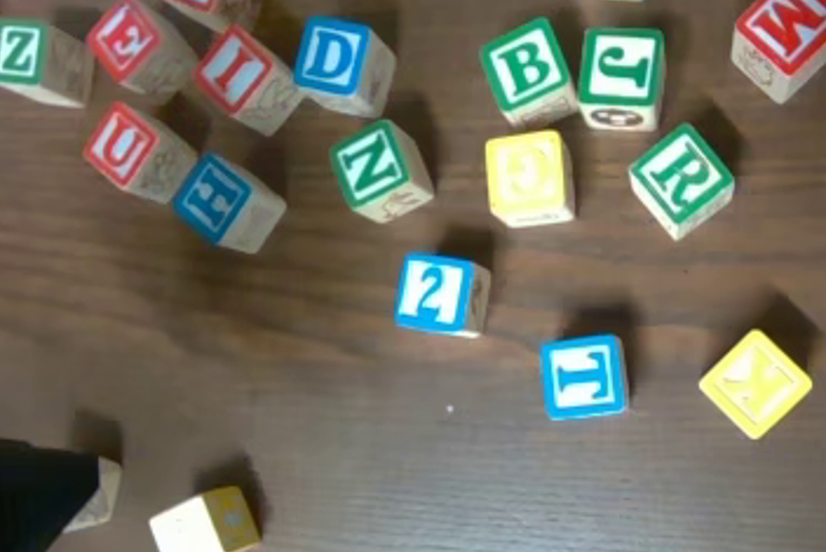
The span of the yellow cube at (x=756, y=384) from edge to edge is 3 cm.
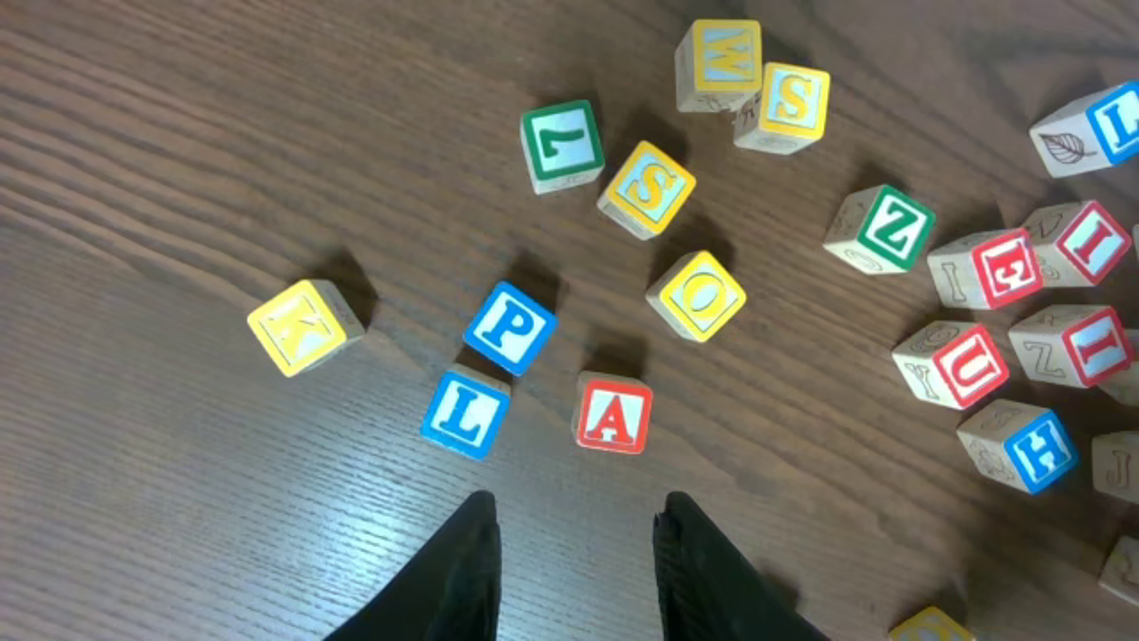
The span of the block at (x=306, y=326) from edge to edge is 4 cm.
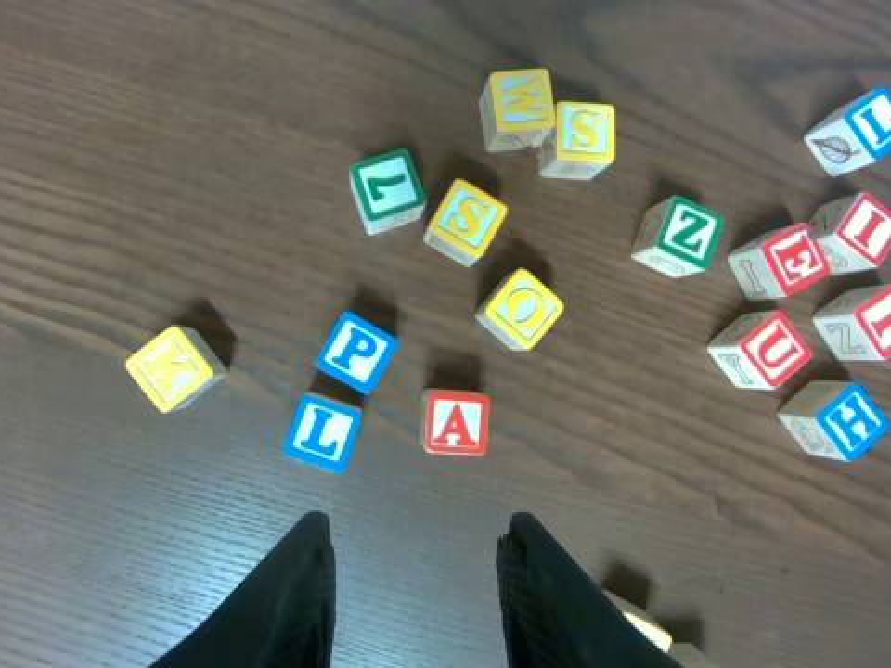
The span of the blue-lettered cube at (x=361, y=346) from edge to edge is 3 cm.
